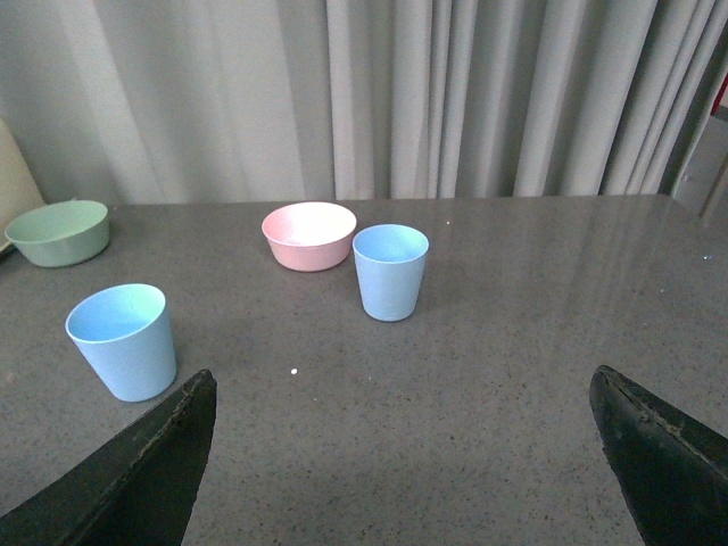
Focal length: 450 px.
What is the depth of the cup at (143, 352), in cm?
39.2
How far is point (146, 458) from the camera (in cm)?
7.2
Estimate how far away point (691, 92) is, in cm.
64.3
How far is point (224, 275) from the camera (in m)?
0.557
